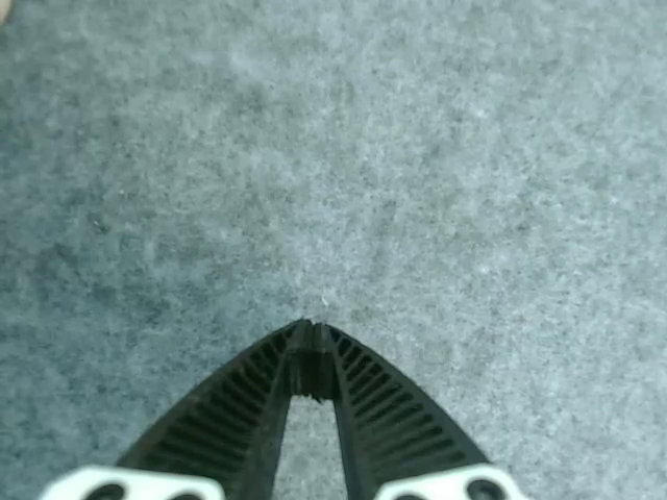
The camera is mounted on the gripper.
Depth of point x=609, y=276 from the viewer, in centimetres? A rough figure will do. It's about 15 centimetres away.
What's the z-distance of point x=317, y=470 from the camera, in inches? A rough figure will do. 5 inches.
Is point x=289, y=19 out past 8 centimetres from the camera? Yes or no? yes
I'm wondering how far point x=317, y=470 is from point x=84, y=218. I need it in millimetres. They're about 95 millimetres apart.
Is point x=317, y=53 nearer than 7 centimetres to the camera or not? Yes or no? no
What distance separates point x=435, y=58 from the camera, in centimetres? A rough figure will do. Approximately 15 centimetres.
